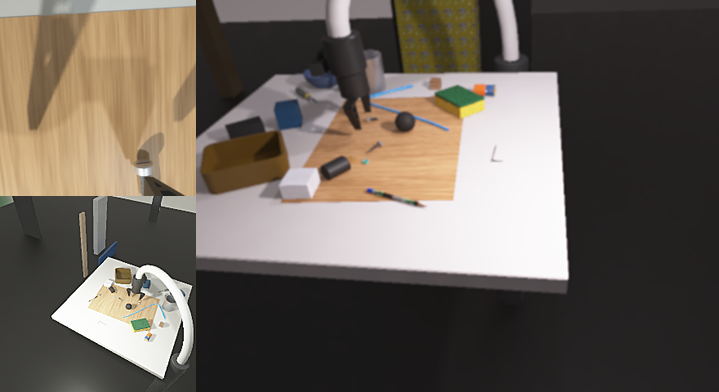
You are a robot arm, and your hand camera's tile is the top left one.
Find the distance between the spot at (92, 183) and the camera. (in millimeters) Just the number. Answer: 137
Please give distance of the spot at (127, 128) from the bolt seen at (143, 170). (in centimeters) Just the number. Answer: 2.4
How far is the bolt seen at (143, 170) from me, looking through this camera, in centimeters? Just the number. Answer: 12.6
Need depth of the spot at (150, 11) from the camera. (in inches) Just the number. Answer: 4.9
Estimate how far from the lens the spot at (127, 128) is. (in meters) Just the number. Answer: 0.133
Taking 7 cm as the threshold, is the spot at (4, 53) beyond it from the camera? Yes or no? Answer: Yes.
